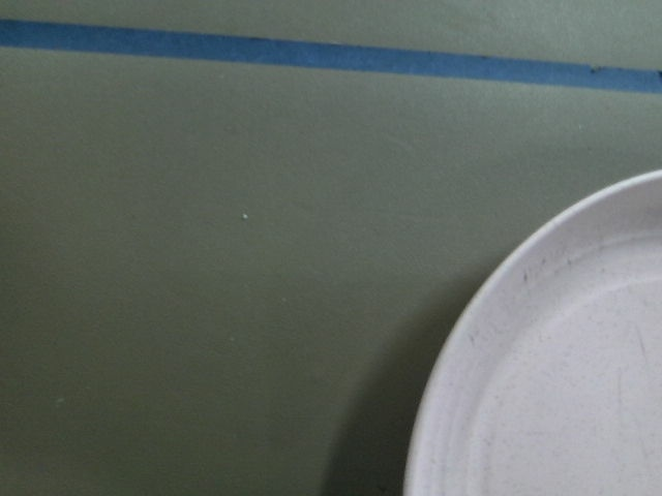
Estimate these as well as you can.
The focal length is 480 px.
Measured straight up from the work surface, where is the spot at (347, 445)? 0.0 inches.
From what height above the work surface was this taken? 6.9 inches.
